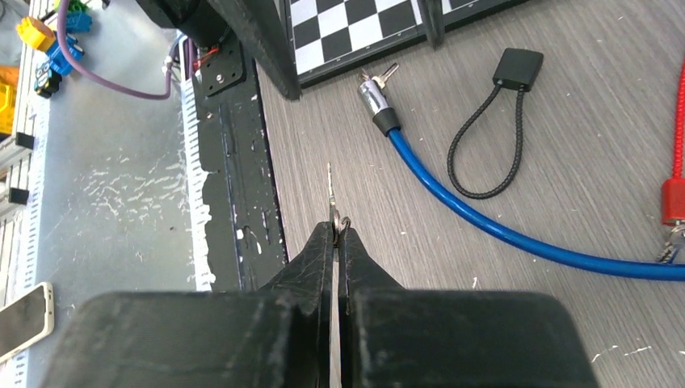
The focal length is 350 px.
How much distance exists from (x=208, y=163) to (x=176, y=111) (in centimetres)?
12.0

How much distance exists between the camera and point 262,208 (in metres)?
0.408

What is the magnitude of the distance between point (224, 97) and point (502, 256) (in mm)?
397

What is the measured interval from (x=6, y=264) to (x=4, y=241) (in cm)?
5.0

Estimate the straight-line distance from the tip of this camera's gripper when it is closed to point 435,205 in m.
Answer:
0.198

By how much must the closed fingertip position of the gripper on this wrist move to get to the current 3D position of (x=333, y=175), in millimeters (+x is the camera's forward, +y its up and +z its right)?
(230, 38, -9)

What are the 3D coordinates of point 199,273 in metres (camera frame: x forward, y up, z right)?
(0.420, -0.095, -0.176)

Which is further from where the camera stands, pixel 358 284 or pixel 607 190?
pixel 607 190

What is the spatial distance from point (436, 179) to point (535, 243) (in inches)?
3.96

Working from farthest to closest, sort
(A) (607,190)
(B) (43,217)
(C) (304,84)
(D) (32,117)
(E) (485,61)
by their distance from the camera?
1. (D) (32,117)
2. (B) (43,217)
3. (C) (304,84)
4. (E) (485,61)
5. (A) (607,190)

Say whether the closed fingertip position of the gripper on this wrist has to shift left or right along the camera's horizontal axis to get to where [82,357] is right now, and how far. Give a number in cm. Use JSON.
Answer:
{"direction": "left", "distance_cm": 2.0}

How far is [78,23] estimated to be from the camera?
0.666 metres

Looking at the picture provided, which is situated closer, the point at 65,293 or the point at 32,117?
the point at 65,293

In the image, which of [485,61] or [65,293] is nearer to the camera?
[485,61]

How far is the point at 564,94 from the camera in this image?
0.304 meters

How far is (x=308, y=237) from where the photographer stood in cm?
37.5

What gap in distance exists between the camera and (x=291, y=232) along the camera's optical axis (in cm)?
38.5

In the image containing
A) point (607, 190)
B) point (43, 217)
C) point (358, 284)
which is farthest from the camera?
point (43, 217)

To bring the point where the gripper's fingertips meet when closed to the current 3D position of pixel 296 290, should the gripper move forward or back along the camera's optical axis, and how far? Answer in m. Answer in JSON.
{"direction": "back", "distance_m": 0.068}

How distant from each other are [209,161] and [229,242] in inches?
4.60

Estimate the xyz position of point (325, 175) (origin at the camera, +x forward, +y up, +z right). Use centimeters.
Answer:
(38.3, 2.1, -2.0)

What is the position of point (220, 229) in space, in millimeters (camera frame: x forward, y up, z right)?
(423, -41, -150)

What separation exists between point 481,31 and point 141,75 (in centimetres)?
52.2

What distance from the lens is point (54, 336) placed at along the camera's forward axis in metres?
0.502

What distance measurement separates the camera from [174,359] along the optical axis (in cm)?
3.1

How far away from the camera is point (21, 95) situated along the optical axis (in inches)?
28.65

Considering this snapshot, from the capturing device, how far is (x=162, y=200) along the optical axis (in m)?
0.477
